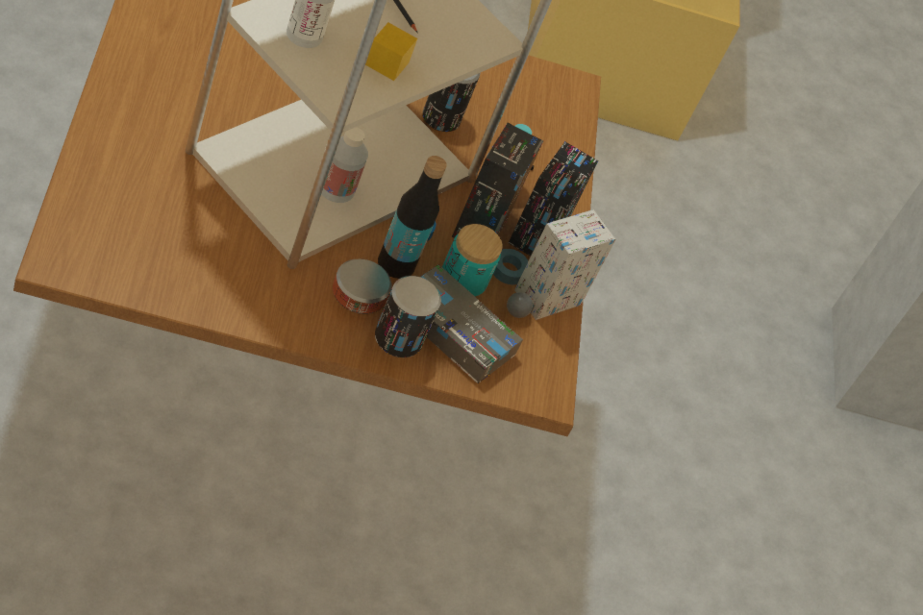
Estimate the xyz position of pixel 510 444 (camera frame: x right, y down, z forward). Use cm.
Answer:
(9.9, 28.1, 374.6)

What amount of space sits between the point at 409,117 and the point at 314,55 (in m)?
0.416

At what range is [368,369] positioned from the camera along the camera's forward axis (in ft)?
8.783

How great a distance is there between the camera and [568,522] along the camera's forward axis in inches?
144.34

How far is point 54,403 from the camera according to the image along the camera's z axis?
349.7cm

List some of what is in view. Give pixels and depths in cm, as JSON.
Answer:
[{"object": "cube", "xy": [390, 51], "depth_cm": 259.5}, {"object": "jar", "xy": [474, 257], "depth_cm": 274.6}]

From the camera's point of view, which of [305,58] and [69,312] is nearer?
[305,58]

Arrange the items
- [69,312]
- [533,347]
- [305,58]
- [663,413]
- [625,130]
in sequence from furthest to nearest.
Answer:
[625,130] > [663,413] > [69,312] > [533,347] > [305,58]

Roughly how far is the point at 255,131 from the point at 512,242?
1.459ft

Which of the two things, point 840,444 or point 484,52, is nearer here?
point 484,52

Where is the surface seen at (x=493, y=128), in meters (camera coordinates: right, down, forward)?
(0.051, -0.282, 2.879)

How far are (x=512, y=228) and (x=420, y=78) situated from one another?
0.383 meters

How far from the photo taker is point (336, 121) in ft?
8.264

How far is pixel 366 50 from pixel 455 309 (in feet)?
1.605

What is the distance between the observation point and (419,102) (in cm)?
306.0

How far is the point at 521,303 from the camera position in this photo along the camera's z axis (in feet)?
9.164

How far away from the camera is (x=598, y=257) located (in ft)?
9.094

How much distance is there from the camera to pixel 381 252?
2.798m
